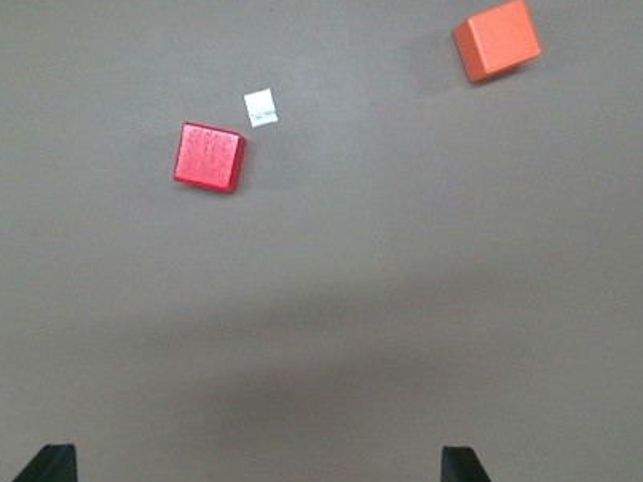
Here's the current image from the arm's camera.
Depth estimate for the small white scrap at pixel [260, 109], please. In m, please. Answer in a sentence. The small white scrap at pixel [260, 109] has a depth from the camera of 0.557 metres.
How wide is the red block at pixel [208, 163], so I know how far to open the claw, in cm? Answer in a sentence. The real-world width of the red block at pixel [208, 163] is close to 5.2 centimetres.
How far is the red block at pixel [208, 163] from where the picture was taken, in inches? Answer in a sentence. In this image, the depth of the red block at pixel [208, 163] is roughly 20.2 inches.
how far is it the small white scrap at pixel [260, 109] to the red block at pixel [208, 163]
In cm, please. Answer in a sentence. The direct distance between the small white scrap at pixel [260, 109] and the red block at pixel [208, 163] works out to 8.0 centimetres.
